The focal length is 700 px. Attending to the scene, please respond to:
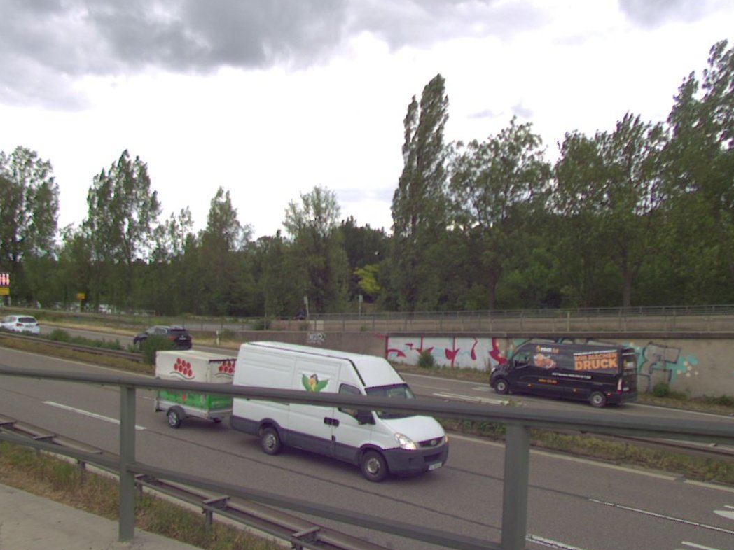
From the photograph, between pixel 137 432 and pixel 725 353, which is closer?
pixel 137 432

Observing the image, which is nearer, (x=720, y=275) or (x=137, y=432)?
(x=137, y=432)

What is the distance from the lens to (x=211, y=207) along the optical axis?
79784mm

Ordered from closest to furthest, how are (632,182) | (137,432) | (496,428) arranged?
(137,432) < (496,428) < (632,182)

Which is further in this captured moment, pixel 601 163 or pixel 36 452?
pixel 601 163

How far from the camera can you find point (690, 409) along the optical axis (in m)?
29.3

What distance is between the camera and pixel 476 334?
1505 inches

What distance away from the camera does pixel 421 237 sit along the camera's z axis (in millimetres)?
51962

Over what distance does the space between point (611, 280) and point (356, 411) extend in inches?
1601

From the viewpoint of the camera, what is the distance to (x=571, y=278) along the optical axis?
5097 cm

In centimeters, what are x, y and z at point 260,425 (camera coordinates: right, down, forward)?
(-266, 365, 1717)

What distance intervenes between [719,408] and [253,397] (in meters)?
21.5

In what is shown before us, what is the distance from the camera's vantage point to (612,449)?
1848 centimetres

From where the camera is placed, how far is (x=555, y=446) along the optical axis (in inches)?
762

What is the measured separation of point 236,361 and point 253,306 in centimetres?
5908

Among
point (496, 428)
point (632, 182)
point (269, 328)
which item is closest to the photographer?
point (496, 428)

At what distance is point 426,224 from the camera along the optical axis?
169 ft

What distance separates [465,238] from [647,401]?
2203 cm

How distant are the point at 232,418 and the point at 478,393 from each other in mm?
16245

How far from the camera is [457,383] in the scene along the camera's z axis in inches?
1400

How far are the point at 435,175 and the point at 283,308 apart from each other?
20.6 metres

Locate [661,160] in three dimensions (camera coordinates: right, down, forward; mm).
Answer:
(14990, -5664, 36825)

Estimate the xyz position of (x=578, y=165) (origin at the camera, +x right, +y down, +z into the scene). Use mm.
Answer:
(13155, -6622, 44806)
